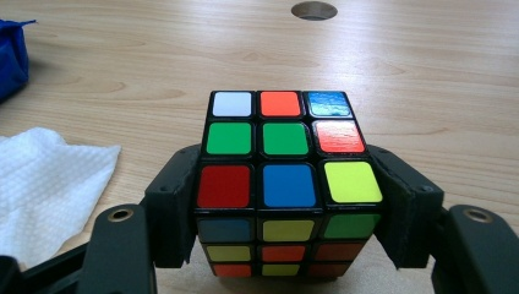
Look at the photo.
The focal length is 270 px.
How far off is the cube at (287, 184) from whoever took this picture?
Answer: Roughly 7.2 cm.
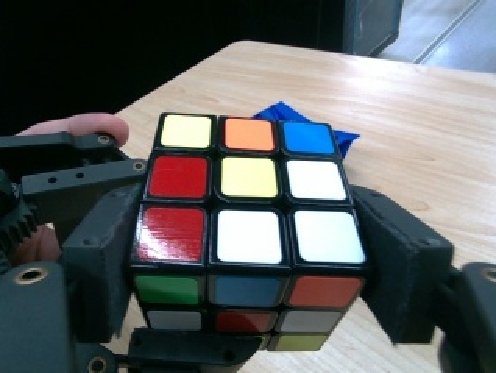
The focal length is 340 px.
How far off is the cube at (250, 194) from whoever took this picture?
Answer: Roughly 8.3 cm.
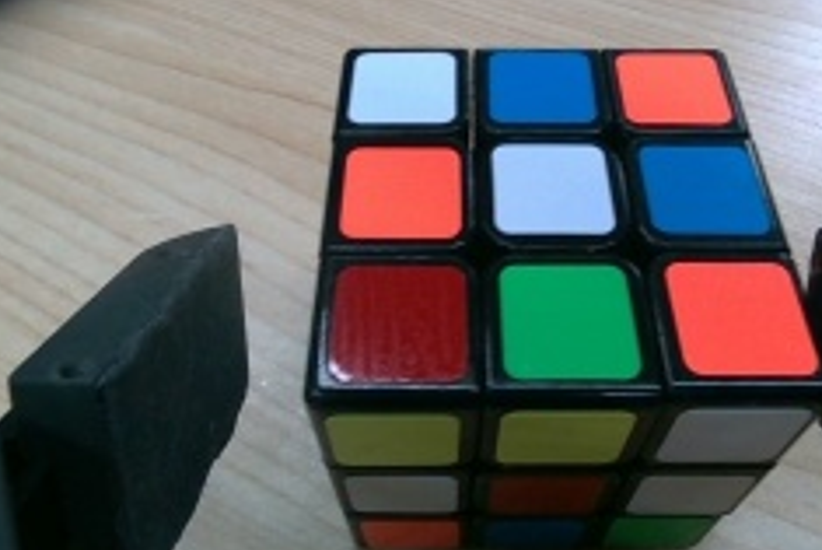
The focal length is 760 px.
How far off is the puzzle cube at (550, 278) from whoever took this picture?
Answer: Roughly 7.5 cm.
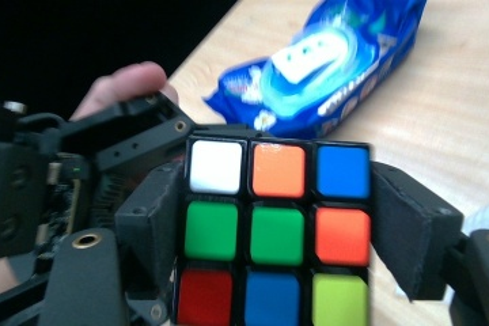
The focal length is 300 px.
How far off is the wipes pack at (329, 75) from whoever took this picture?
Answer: Roughly 26.2 cm.
